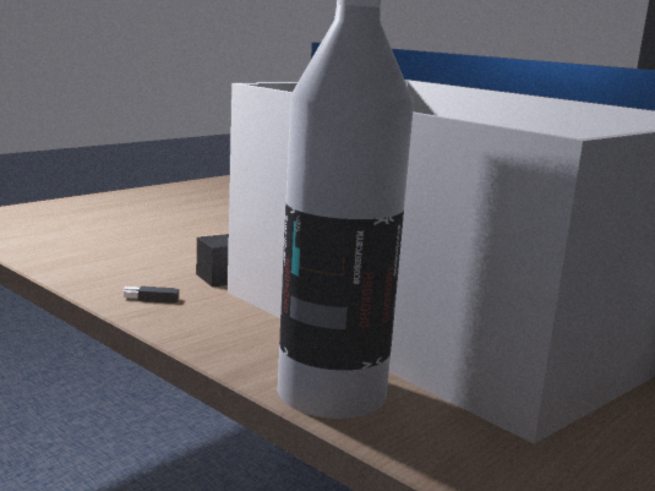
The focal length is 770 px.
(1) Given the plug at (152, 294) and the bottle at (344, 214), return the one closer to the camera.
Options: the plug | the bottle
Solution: the bottle
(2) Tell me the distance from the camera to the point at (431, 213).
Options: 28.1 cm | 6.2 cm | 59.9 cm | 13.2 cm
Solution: 59.9 cm
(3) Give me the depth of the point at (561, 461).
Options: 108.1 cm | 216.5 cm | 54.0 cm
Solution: 54.0 cm
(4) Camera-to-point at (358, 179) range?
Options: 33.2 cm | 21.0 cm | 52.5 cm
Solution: 52.5 cm
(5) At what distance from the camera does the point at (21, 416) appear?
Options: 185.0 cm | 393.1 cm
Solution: 185.0 cm
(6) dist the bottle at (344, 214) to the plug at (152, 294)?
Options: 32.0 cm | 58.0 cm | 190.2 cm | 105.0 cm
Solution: 32.0 cm
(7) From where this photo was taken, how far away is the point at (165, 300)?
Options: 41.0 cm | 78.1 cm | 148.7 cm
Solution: 78.1 cm
